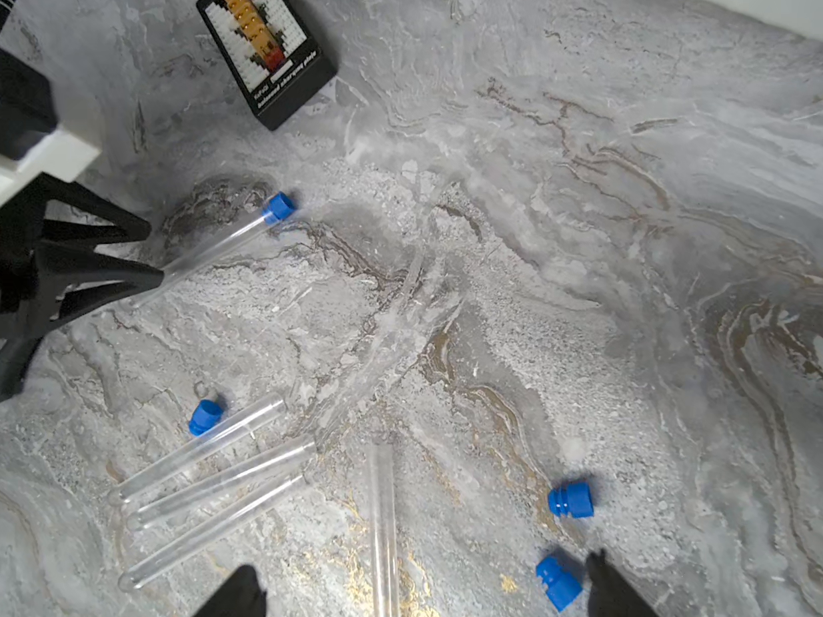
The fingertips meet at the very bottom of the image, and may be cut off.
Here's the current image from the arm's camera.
[request] Along the viewing direction, how far away is the lone tube seen at x=389, y=593? Measure in cm. No need to be exact.
[reply] Its depth is about 25 cm.
[request] Along the viewing direction, how far away is the black board seen at x=267, y=53? Measure in cm. No need to be exact.
[reply] Its depth is about 33 cm.
[request] Tell me how to nudge the arm so it's aiming right at the black board seen at x=267, y=53. Measure in cm. No need to be exact.
[reply] Roughly 12 cm to the left and 12 cm up.
